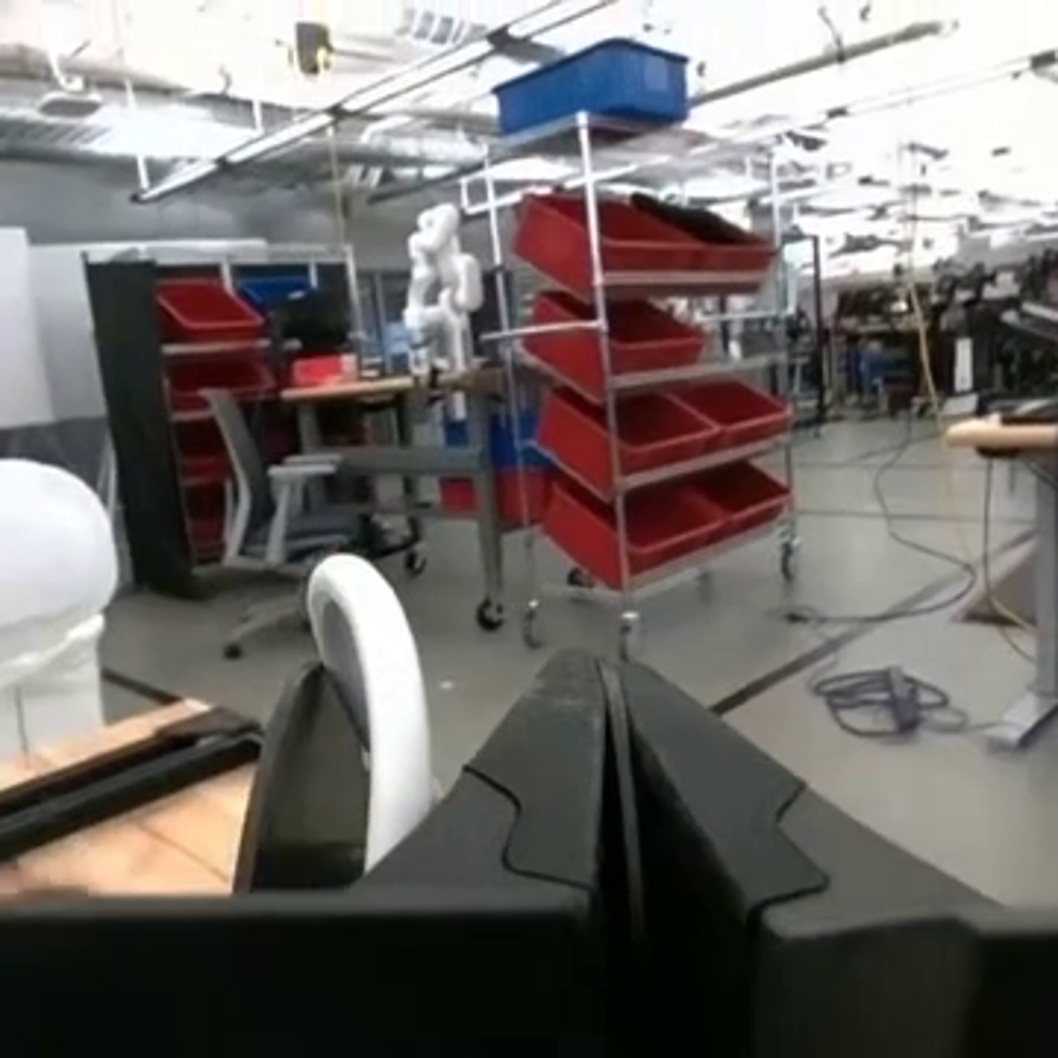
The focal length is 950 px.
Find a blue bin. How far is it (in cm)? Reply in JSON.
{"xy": [618, 83], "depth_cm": 287.6}
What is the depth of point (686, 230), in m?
3.35
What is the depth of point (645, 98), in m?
2.93
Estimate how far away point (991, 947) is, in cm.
3.6
